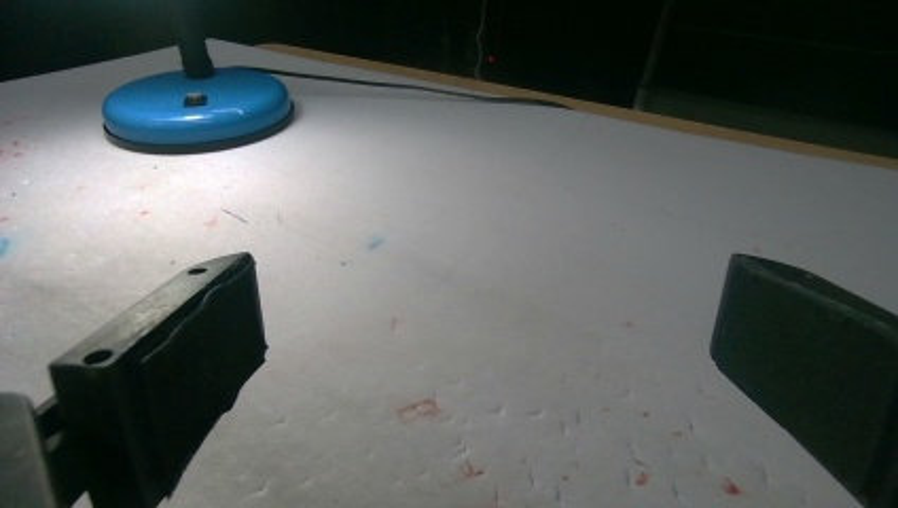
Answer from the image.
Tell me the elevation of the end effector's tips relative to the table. The tips are 68 mm up.
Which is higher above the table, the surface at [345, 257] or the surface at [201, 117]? The surface at [201, 117] is higher.
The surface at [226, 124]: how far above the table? Its height is 15 mm.
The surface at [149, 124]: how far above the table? Its height is 18 mm.
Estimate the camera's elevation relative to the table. The camera is at 140 mm.
